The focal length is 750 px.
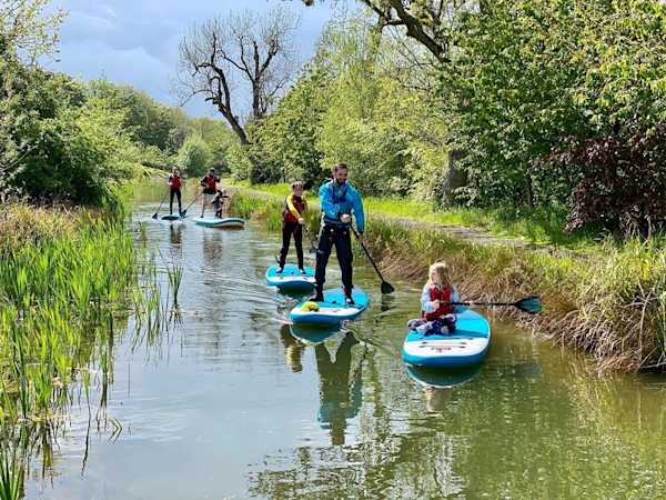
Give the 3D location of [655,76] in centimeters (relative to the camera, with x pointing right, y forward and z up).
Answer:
(370, 859, 199)

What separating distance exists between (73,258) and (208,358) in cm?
287

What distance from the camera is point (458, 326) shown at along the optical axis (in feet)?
28.2

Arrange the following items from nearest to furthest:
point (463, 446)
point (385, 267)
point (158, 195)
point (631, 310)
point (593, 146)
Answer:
point (463, 446) < point (631, 310) < point (593, 146) < point (385, 267) < point (158, 195)

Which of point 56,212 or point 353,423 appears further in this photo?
point 56,212

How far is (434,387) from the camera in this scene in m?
7.31

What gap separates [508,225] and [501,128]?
217 cm

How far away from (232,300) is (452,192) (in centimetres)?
971

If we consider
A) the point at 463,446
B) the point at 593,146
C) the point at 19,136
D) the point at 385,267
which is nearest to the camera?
the point at 463,446

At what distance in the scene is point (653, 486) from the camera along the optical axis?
196 inches

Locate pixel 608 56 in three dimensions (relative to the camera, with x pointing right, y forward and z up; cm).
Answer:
(344, 934, 242)

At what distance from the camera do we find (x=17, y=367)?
632 centimetres

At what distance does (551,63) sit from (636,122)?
1.96 meters

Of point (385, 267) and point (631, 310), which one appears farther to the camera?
point (385, 267)

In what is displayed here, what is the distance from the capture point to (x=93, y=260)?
10.2 metres

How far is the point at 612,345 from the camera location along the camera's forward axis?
7668 mm

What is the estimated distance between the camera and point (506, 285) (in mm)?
10109

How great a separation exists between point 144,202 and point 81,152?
16.9 m

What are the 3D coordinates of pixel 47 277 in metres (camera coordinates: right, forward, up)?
(-3.45, 9.02, -0.33)

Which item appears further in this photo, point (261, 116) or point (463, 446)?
point (261, 116)

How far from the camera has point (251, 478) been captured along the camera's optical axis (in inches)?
203

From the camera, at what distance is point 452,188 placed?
19.8 meters

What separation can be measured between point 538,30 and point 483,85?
1.53m
